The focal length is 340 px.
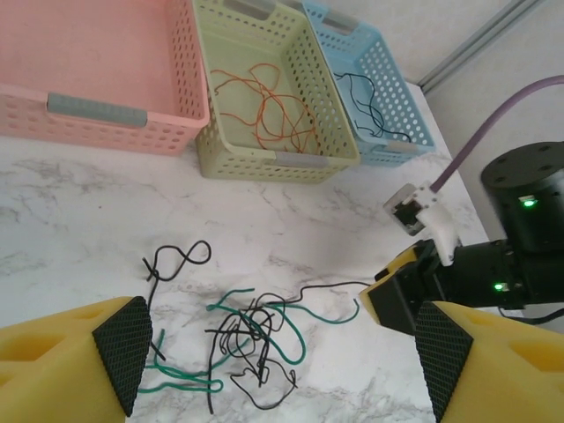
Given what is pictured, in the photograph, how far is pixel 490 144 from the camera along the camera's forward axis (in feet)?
2.646

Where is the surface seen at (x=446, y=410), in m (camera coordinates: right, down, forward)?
(0.039, 0.047, 0.080)

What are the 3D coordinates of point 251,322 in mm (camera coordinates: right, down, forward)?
(-30, 116, 355)

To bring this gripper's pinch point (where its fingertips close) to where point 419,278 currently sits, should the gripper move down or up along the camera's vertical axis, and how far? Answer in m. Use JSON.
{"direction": "down", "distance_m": 0.030}

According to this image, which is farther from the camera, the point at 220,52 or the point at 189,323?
the point at 220,52

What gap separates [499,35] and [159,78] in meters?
0.776

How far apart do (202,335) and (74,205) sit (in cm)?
18.1

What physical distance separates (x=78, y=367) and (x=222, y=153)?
0.323m

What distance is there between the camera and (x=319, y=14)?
24.18 inches

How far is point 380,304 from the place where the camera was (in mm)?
329

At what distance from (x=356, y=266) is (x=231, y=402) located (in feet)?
0.828

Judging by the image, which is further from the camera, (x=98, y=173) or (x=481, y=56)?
(x=481, y=56)

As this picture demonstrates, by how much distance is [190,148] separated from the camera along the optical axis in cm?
43.6

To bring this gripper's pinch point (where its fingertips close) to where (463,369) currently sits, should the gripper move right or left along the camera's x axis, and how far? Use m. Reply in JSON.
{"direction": "right", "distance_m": 0.038}

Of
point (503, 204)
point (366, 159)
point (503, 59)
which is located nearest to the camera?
point (503, 204)

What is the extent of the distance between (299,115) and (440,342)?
0.520 m

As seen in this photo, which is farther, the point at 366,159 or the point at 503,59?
the point at 503,59

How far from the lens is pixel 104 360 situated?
0.074 m

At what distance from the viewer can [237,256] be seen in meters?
0.407

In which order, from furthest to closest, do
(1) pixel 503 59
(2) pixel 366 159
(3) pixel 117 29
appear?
(1) pixel 503 59 > (2) pixel 366 159 > (3) pixel 117 29

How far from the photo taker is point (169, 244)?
1.216 feet

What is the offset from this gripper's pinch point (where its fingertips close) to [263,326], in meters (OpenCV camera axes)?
(-0.020, 0.100, 0.290)

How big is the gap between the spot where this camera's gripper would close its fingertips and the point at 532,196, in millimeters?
214

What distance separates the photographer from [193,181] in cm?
41.9

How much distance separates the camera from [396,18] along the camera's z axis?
2.355 ft

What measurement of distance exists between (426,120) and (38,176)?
79.4 cm

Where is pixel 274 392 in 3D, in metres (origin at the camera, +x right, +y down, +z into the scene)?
(-0.006, 0.192, 0.361)
